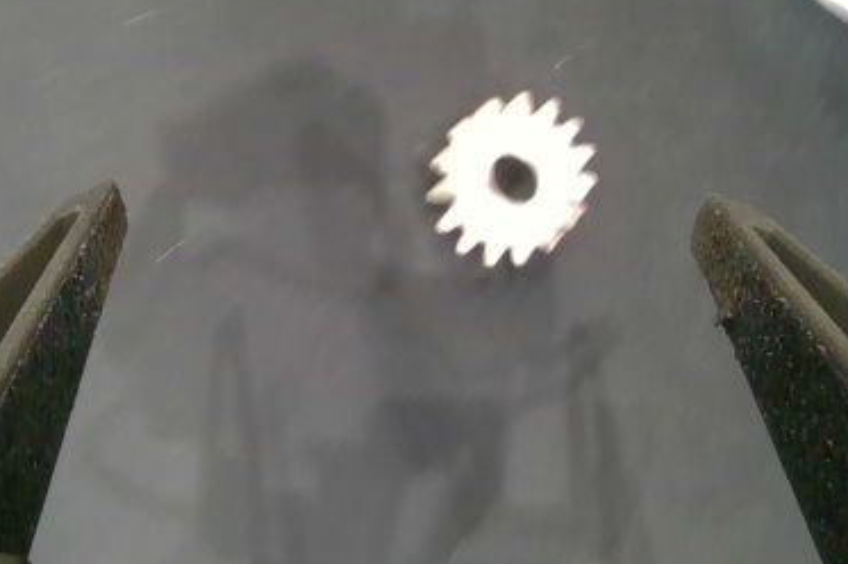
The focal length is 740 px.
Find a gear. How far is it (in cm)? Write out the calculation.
Position in the image: (512, 162)
Opposite edges: (461, 229), (572, 118)
Size in pixels = sqrt((572 - 461)**2 + (229 - 118)**2) = 157 px
Physical size ~ 4.2 cm
Depth = focal length * physical size / size in pixels = 740 * 4.2 / 157 = 19.8 cm
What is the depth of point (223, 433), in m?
0.221
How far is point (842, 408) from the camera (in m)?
0.085
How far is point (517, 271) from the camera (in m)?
0.223
